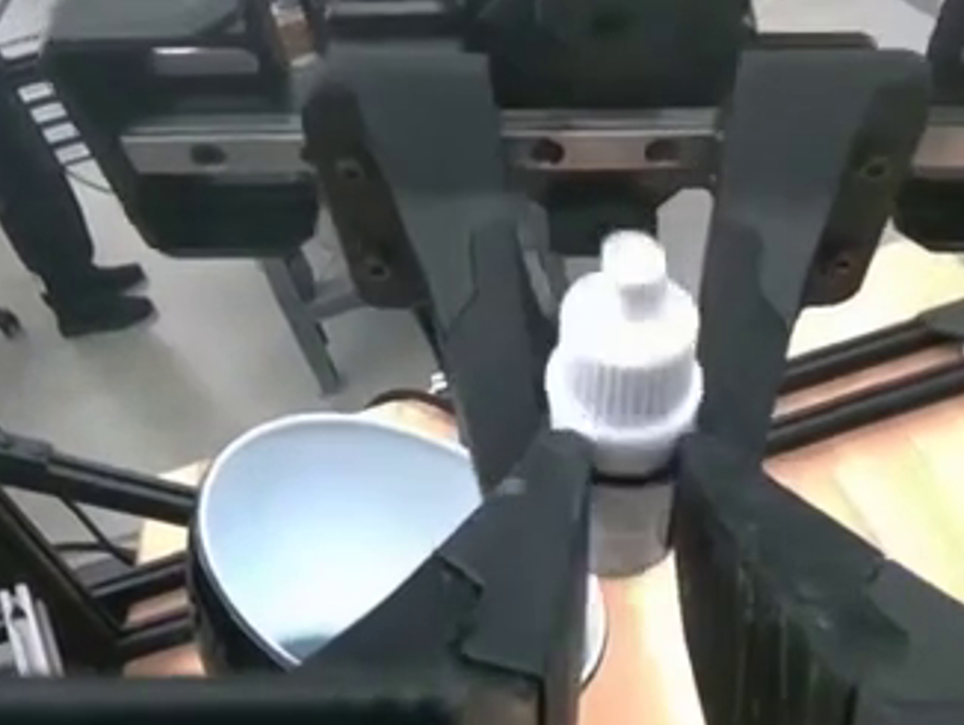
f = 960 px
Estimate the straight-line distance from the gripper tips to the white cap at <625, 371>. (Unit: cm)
The fingertips are 1.8 cm from the white cap at <625, 371>.
